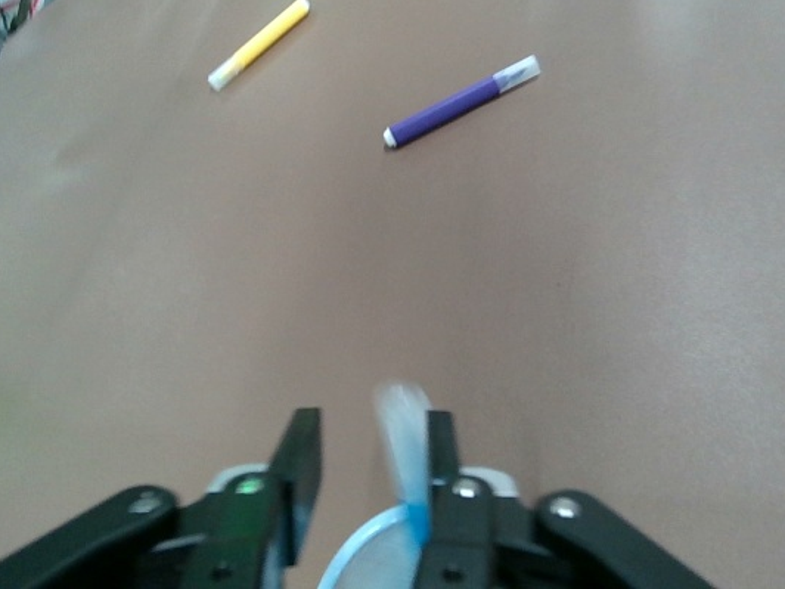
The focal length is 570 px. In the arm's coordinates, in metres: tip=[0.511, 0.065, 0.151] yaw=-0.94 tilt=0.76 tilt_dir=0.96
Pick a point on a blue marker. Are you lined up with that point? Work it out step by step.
Blue marker: at (407, 449)
Spot straight below the gripper: (485, 518)
Error right in the picture ≈ -0.010 m
Error up in the picture ≈ 0.012 m
Picture right, in the arm's axes = (cos(yaw), sin(yaw)) = (cos(-0.94), sin(-0.94)) = (0.590, -0.808)
Picture up, in the arm's axes = (-sin(yaw), cos(yaw)) = (0.808, 0.590)
Move = error right × picture right + error up × picture up = -0.010 × (0.590, -0.808) + 0.012 × (0.808, 0.590) = (0.004, 0.015) m
New position = tip + move = (0.511, 0.065) + (0.004, 0.015) = (0.515, 0.080) m
Distance to move = √(0.004² + 0.015²) = 0.016 m
Lined up (within 0.02 m)? 0.016 < 0.02, so yes
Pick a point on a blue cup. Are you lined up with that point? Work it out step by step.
Blue cup: at (372, 551)
Spot straight below the gripper: (485, 518)
Error right in the picture ≈ -0.027 m
Error up in the picture ≈ -0.021 m
Picture right, in the arm's axes = (cos(yaw), sin(yaw)) = (cos(-0.94), sin(-0.94)) = (0.590, -0.808)
Picture up, in the arm's axes = (-sin(yaw), cos(yaw)) = (0.808, 0.590)
Move = error right × picture right + error up × picture up = -0.027 × (0.590, -0.808) + (-0.021) × (0.808, 0.590) = (-0.033, 0.009) m
New position = tip + move = (0.511, 0.065) + (-0.033, 0.009) = (0.478, 0.074) m
Distance to move = √((-0.033)² + 0.009²) = 0.034 m
Lined up (within 0.02 m)? 0.034 ≥ 0.02, so no
